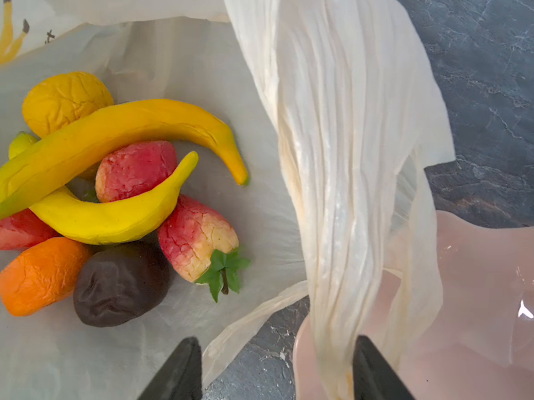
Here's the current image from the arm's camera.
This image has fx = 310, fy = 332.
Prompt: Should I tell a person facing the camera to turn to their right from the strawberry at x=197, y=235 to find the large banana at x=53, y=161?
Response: Yes

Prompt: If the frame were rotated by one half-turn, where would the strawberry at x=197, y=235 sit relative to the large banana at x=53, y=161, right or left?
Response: Left

